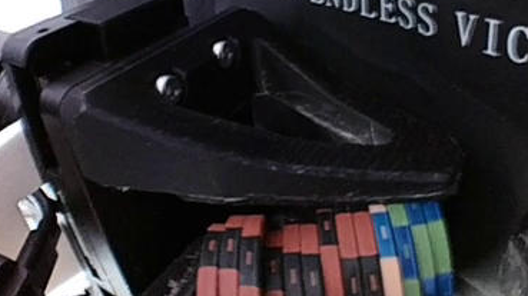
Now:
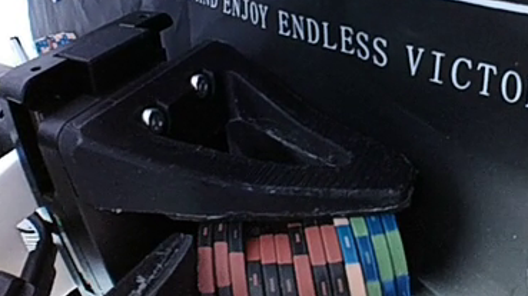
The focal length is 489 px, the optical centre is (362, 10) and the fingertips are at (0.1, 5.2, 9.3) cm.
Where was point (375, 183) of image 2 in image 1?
[418, 166]
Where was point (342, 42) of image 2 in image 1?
[382, 9]
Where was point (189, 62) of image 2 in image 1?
[212, 28]
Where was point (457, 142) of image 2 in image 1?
[513, 124]
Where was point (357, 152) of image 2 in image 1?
[397, 130]
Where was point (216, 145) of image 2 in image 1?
[237, 118]
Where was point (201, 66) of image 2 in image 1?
[225, 33]
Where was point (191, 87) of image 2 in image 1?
[213, 55]
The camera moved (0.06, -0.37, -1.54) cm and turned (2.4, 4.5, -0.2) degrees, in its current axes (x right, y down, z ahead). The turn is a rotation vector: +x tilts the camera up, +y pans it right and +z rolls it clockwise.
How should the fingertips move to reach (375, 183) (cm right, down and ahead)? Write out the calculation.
In image 1: (418, 166)
Lens distortion: too large to triangulate
Depth by eye ≈ 10.4 cm
Right of the camera ≈ 0.3 cm
Down from the camera ≈ 3.9 cm
From the fingertips = (right, down, depth) - fingertips = (0.3, 3.9, 10.4) - (0.1, 5.2, 9.3) = (0.2, -1.3, 1.1) cm
Between the fingers? no
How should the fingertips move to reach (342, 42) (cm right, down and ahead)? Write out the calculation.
In image 1: (382, 9)
Lens distortion: small
With the camera's turn undone = (382, 9) rotated by (-2.4, -4.5, 0.2) degrees = (344, 30)
Parallax in y = 30 - 42 = -12 px
Pixels from centre = 30 - 10 = 20 px
Depth = (focal length * move down - pixels from centre * move ahead) / parallax = (489 * (-0.37) - 20 * (-1.54)) / (-12) = (-180.93 - (-30.8)) / (-12) = -150.13 / (-12) = 12.5 cm
Right of the camera = (x - centre x) * depth / focal length = (342 - 362) * 12.5 / 489 = -0.5 cm
Down from the camera = (y - centre y) * depth / focal length = (42 - 10) * 12.5 / 489 = 0.8 cm
From the fingertips = (right, down, depth) - fingertips = (-0.5, 0.8, 12.5) - (0.1, 5.2, 9.3) = (-0.6, -4.4, 3.2) cm
Between the fingers? no
